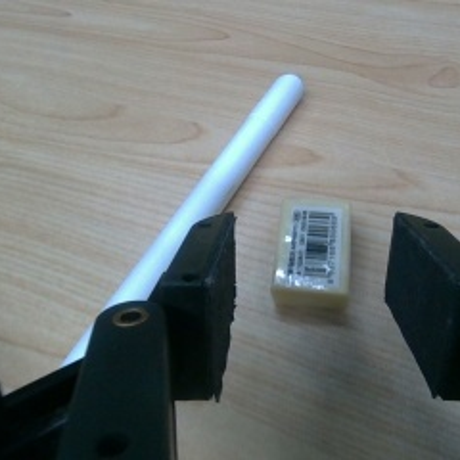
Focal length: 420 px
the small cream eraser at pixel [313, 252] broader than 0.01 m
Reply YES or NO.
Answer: YES
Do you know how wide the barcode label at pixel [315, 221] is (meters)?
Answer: 0.014
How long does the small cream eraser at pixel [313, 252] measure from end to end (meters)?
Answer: 0.034
